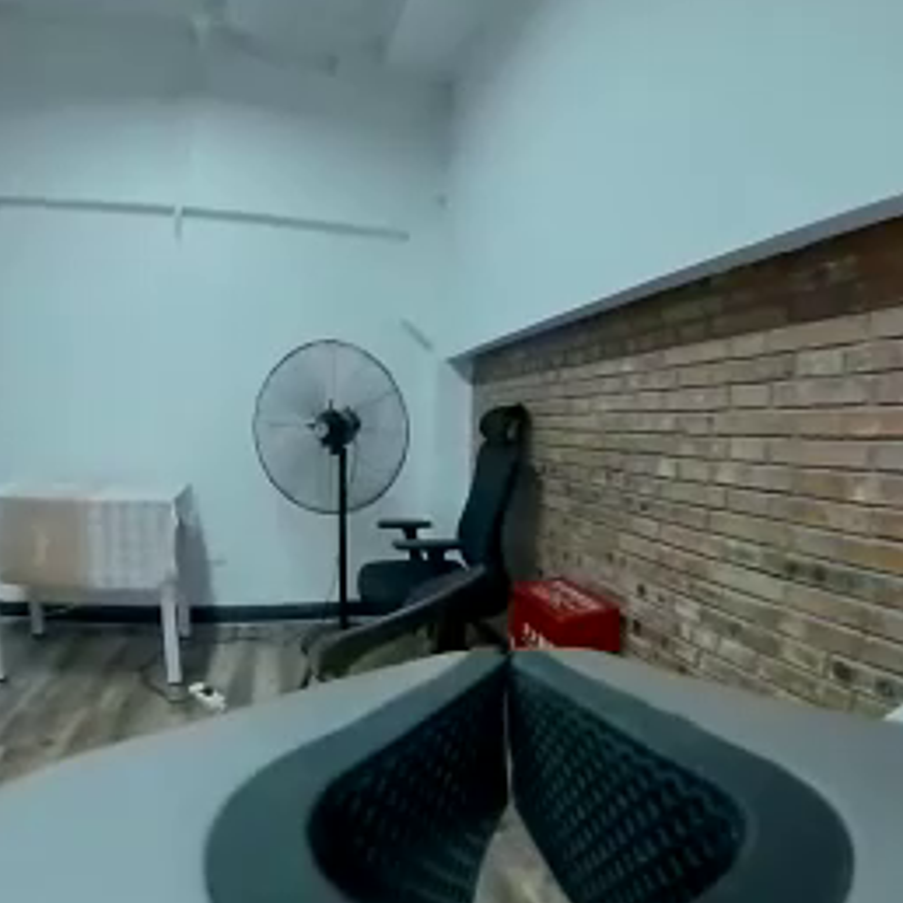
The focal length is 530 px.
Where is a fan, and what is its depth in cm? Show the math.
Location: (327, 414)
Edge pixels: (294, 500), (407, 443)
Size in the image = sqrt((407 - 294)^2 + (500 - 443)^2) = 127 px
Actual size ≈ 57.6 cm
Distance = focal length * actual size / size in the image = 530 * 57.6 / 127 = 240.4 cm
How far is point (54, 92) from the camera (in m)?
2.099
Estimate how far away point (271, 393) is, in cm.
227.5
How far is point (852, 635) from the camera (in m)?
0.805
